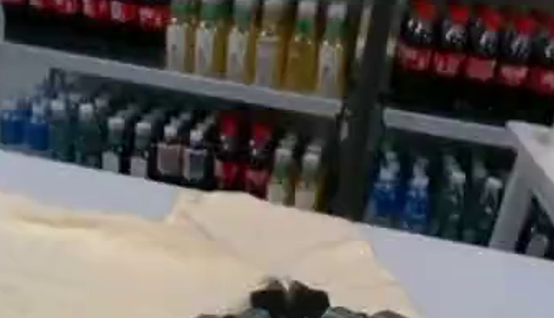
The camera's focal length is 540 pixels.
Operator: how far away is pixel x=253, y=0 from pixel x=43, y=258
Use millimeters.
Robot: About 960mm
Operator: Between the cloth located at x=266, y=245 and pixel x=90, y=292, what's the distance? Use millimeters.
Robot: About 155mm
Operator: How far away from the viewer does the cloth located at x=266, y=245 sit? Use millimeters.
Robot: About 470mm
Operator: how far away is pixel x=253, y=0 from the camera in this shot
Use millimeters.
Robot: About 1254mm
